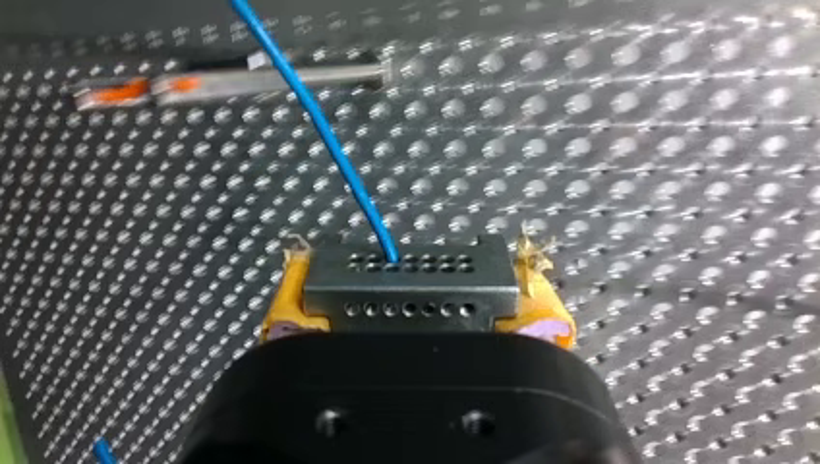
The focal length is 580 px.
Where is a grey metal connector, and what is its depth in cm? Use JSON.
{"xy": [407, 275], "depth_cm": 12.1}
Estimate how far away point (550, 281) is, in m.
0.300
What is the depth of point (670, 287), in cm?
28.0
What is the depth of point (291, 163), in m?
0.334
